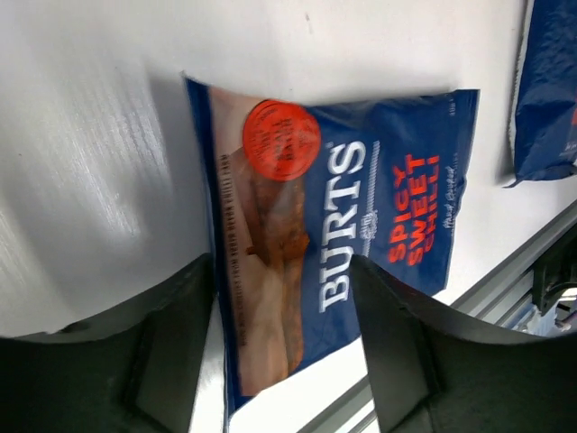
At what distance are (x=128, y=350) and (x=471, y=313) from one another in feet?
0.998

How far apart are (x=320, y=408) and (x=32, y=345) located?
0.201 meters

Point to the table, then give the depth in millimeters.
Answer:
[91, 134], 116 millimeters

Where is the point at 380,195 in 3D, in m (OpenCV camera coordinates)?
(0.041, -0.011, 0.162)

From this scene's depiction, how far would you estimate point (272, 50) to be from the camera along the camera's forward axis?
148 millimetres

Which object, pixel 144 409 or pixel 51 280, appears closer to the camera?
pixel 144 409

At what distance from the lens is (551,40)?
0.250 m

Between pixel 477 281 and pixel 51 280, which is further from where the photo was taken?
pixel 477 281

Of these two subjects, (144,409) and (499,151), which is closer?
(144,409)

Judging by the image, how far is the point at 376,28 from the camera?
179 millimetres

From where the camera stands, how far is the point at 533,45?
25.5 cm

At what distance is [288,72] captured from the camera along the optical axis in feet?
0.507

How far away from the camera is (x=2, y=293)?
0.110 meters

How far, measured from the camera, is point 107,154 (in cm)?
12.0

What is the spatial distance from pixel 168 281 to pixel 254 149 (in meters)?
0.052

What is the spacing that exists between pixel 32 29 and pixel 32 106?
2.2 centimetres

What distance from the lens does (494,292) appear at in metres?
0.322

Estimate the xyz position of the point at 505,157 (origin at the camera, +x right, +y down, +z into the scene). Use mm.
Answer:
(175, -51, 283)
